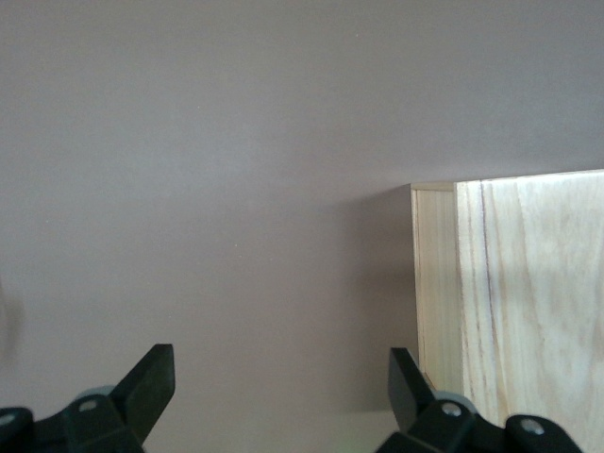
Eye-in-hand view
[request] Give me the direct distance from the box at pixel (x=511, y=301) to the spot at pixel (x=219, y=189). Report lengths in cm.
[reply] Approximately 46.9 centimeters
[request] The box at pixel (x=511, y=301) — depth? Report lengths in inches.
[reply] Approximately 16.8 inches
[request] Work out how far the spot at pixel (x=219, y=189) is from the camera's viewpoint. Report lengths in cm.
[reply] Approximately 63.5 centimeters
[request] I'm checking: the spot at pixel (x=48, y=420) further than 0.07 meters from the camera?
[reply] Yes
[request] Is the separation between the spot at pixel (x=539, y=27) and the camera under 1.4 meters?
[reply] Yes
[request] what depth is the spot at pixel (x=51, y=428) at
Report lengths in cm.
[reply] Approximately 10.7 centimeters
